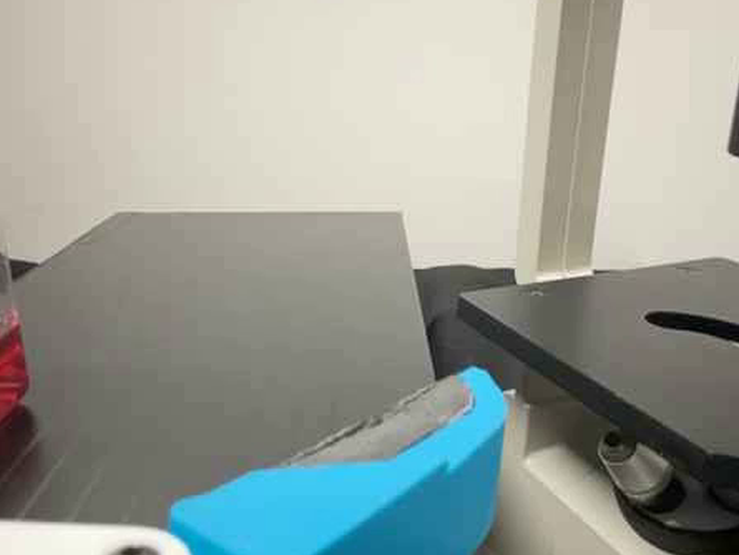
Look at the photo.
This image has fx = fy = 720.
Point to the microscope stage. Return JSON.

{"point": [696, 364]}

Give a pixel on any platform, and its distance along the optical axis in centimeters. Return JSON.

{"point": [231, 328], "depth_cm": 37.8}

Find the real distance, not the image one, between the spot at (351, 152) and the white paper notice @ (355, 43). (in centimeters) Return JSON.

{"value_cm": null}

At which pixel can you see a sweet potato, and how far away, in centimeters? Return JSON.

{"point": null, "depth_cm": null}

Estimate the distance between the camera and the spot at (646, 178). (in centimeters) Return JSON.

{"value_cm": 102.3}

